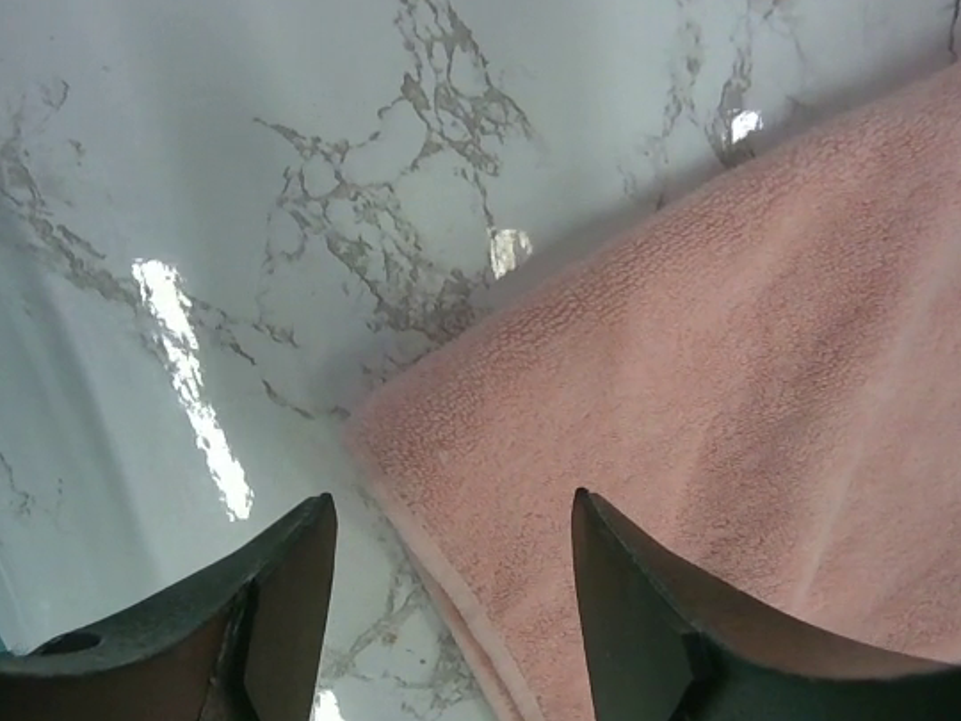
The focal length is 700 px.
fingertips to the pink towel at (775, 371)	115 mm.
